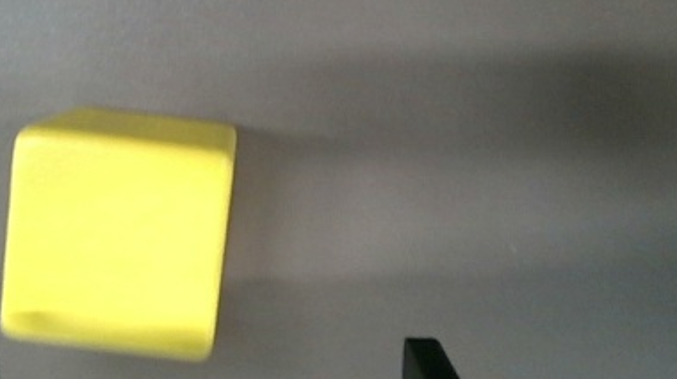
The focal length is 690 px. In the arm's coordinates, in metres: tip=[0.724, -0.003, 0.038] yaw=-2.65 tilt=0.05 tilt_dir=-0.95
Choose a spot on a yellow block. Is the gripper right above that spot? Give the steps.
Yellow block: pixel (118, 194)
Spot straight below the gripper: (207, 352)
Gap right in the picture ≈ -0.019 m
Gap up in the picture ≈ 0.039 m
Picture right, in the arm's axes = (cos(yaw), sin(yaw)) = (cos(-2.65), sin(-2.65)) = (-0.882, -0.472)
Picture up, in the arm's axes = (-sin(yaw), cos(yaw)) = (0.472, -0.882)
Move = gap right * picture right + gap up * picture up = -0.019 * (-0.882, -0.472) + 0.039 * (0.472, -0.882) = (0.035, -0.025) m
Goal = tip + move = (0.724, -0.003) + (0.035, -0.025) = (0.759, -0.028) m
Length of the move = sqrt(0.035^2 + (-0.025)^2) = 0.043 m
Lined up (within 0.02 m)? 0.043 >= 0.02, so no
